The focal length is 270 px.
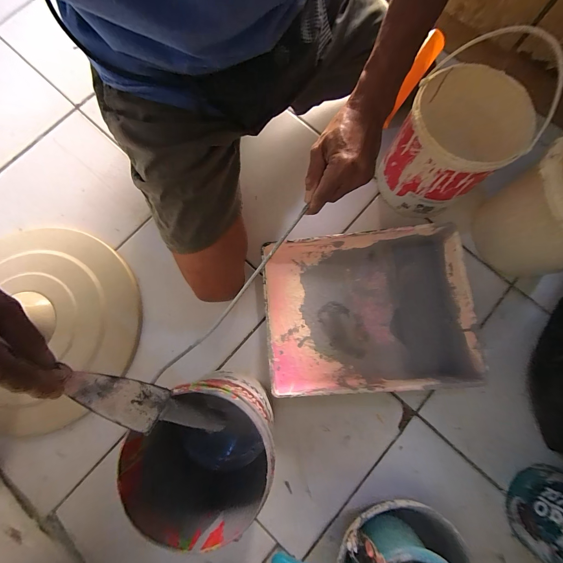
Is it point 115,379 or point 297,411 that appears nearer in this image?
point 115,379

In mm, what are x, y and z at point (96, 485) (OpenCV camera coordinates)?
(-337, 373, 498)

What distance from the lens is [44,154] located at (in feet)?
2.031

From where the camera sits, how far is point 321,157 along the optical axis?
306 mm

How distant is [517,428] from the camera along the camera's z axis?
1.713 feet

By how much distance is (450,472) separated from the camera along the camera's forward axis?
50.5 cm

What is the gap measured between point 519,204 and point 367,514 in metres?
0.570

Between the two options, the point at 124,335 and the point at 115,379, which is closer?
the point at 115,379

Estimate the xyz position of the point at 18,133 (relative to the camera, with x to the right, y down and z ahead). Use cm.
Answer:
(-60.1, -33.7, 62.2)

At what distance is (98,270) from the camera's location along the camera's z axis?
0.543 meters

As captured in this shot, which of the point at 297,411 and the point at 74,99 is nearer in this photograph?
the point at 297,411

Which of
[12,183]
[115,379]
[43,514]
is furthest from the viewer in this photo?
[12,183]

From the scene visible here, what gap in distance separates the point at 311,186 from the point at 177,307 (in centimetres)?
38.4

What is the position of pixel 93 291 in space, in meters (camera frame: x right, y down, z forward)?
(-0.365, 0.019, 0.528)

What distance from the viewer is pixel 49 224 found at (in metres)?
0.577

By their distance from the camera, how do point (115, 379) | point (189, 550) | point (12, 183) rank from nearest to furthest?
1. point (115, 379)
2. point (189, 550)
3. point (12, 183)

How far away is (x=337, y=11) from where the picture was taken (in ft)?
1.343

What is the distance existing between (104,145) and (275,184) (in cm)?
40.1

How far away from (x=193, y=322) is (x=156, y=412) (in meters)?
0.253

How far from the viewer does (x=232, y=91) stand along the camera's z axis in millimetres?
385

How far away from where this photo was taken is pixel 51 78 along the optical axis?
0.653 meters

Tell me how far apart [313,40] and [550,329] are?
671mm

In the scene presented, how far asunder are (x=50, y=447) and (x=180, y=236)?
0.476 meters
